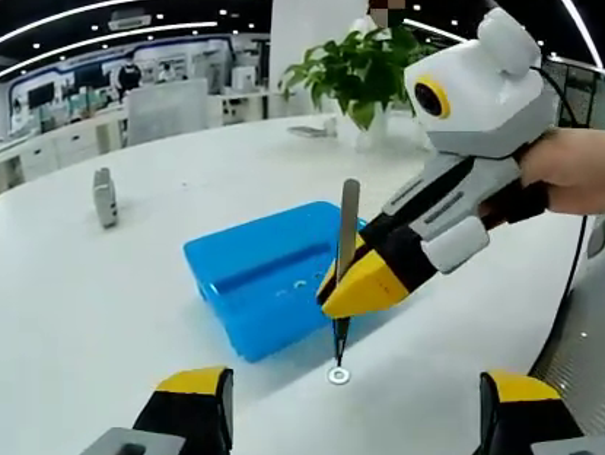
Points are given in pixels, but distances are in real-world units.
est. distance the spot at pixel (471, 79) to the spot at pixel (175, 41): 204.6 in
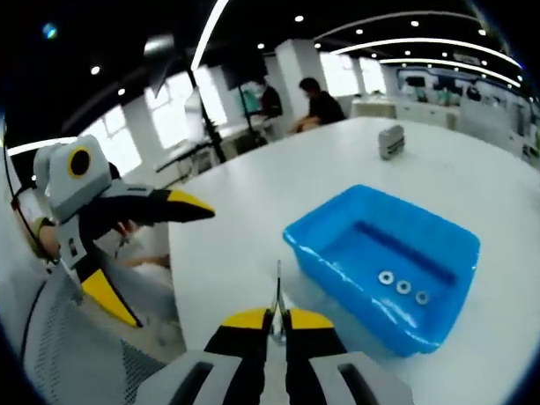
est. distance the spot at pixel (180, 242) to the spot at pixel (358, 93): 226.3 in
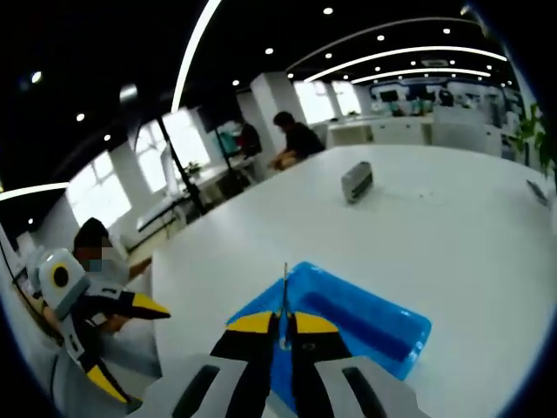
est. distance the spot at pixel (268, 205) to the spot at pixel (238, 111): 59.5 in
